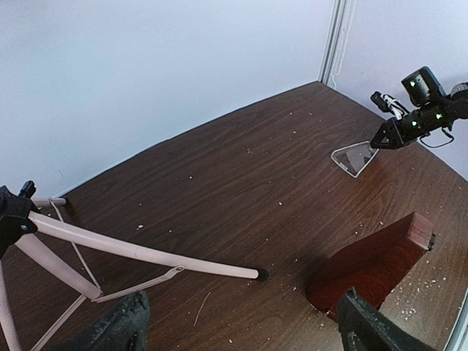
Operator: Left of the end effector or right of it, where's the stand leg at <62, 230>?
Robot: left
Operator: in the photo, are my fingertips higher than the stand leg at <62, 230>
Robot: nope
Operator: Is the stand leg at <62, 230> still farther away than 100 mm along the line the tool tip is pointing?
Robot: nope
